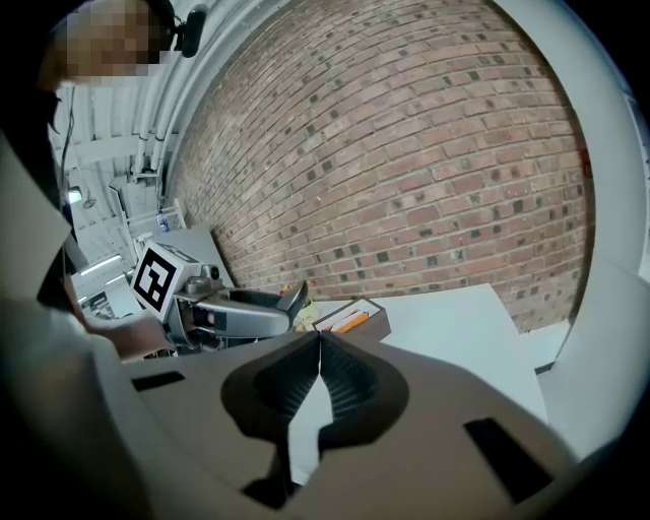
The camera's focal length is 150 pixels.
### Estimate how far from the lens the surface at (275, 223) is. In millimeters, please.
776

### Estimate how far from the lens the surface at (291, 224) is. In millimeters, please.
728

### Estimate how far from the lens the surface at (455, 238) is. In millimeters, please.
432

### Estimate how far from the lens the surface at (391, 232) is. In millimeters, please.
534

